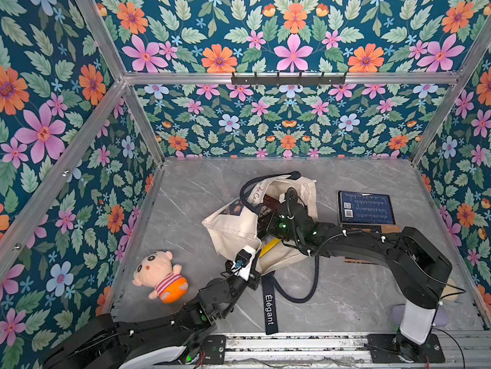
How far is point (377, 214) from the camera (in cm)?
101.6
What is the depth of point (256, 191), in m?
0.824
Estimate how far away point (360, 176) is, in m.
1.168
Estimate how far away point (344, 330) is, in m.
0.787
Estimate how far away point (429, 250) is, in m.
0.515
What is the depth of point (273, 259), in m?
0.891
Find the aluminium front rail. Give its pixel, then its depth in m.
(464, 359), 0.696 m
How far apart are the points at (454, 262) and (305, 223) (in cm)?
66.4
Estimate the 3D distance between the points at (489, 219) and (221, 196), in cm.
94.2
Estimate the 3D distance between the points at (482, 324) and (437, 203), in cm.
46.5
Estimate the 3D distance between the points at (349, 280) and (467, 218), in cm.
49.0
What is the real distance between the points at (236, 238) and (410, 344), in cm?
53.2
